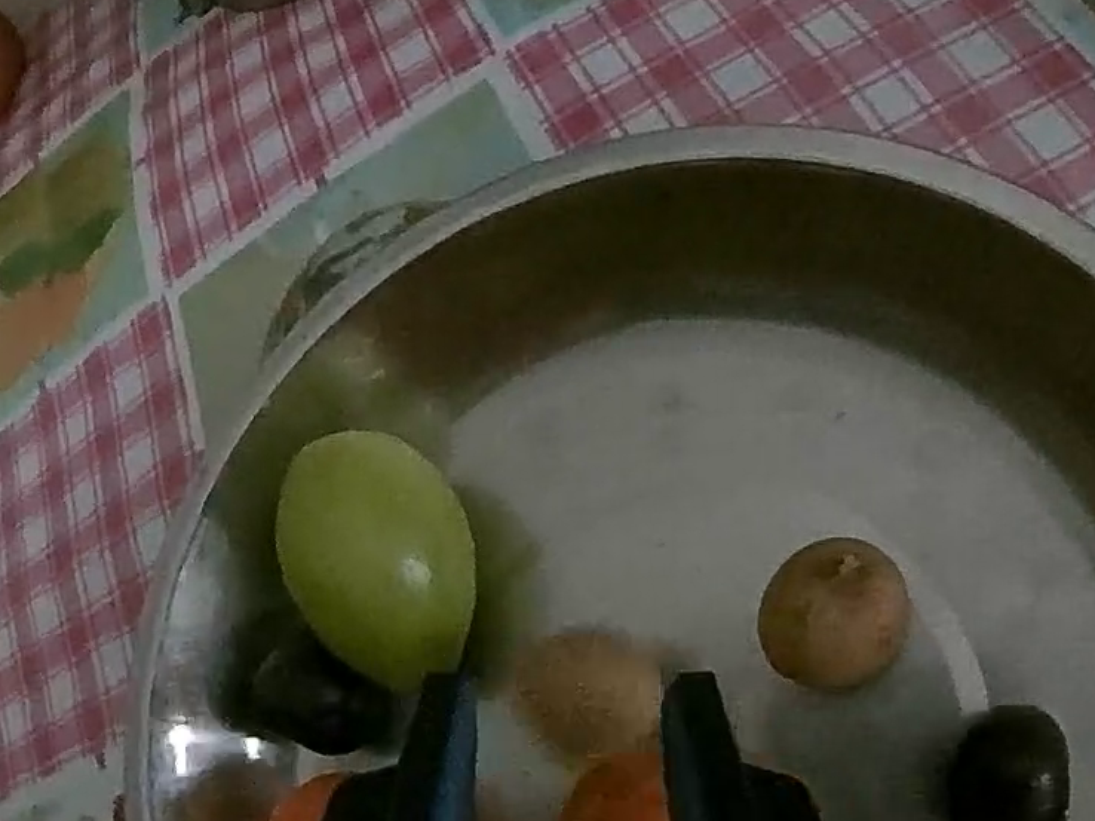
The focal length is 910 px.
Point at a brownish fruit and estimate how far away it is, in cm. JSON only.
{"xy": [831, 622], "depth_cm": 14.0}
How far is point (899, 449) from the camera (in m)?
0.165
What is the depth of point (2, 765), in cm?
23.7
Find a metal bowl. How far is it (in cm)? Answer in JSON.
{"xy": [675, 361], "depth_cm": 18.6}
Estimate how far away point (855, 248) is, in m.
0.161
